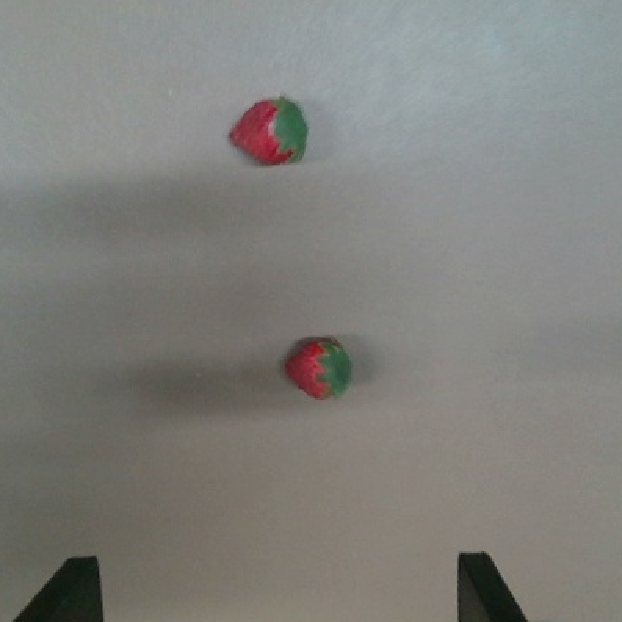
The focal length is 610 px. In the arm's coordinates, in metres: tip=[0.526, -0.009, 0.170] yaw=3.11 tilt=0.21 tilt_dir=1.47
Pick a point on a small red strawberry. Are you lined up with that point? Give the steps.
Small red strawberry: pixel (270, 133)
Spot straight below the gripper: (300, 360)
Gap right in the image ≈ -0.012 m
Gap up in the image ≈ 0.112 m
Image right, in the arm's axes = (cos(yaw), sin(yaw)) = (cos(3.11), sin(3.11)) = (-1.000, 0.032)
Image up, in the arm's axes = (-sin(yaw), cos(yaw)) = (-0.032, -1.000)
Move = gap right · image right + gap up · image up = -0.012 · (-1.000, 0.032) + 0.112 · (-0.032, -1.000) = (0.008, -0.112) m
Target = tip + move = (0.526, -0.009) + (0.008, -0.112) = (0.534, -0.121) m
Length of the move = √(0.008² + (-0.112)²) = 0.112 m
Lined up (within 0.02 m)? 0.112 ≥ 0.02, so no
